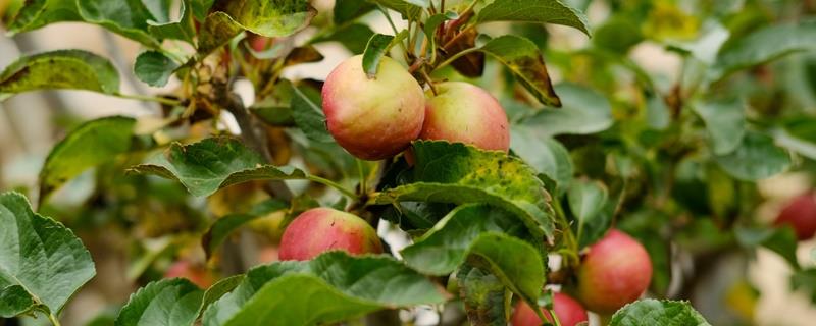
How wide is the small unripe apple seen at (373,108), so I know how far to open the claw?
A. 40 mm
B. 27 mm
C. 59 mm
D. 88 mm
C. 59 mm
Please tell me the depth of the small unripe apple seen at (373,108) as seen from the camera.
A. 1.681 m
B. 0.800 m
B. 0.800 m
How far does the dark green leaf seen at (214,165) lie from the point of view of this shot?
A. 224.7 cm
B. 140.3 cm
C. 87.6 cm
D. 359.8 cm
C. 87.6 cm
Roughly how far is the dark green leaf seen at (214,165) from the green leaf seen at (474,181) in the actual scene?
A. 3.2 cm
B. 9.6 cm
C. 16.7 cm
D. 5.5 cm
C. 16.7 cm
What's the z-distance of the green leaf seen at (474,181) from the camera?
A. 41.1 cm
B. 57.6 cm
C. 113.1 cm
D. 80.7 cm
D. 80.7 cm
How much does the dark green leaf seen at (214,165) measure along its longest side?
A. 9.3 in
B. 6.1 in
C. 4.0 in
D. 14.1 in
C. 4.0 in
